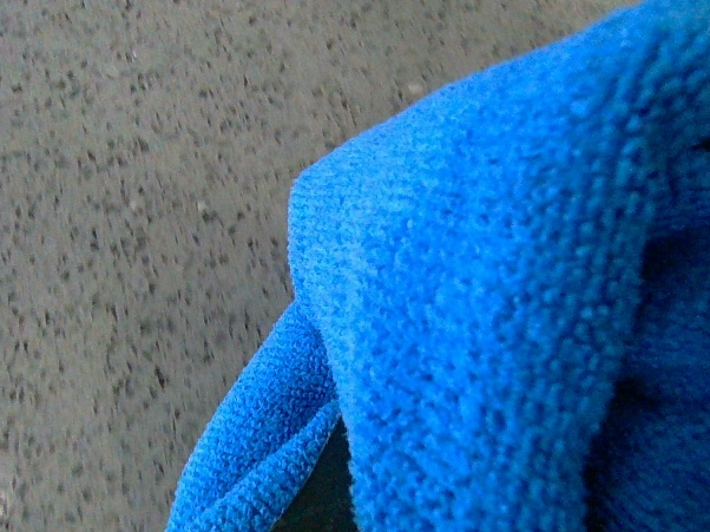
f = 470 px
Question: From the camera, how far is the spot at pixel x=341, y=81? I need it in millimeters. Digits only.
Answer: 149

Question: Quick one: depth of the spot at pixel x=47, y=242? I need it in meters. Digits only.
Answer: 0.133

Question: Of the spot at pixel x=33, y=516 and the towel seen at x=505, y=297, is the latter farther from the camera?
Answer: no

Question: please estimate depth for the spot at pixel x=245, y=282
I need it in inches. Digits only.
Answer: 5.4

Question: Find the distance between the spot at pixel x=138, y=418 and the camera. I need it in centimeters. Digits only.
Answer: 12.7

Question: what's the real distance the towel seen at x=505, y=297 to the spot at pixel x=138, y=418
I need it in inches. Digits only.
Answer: 4.5

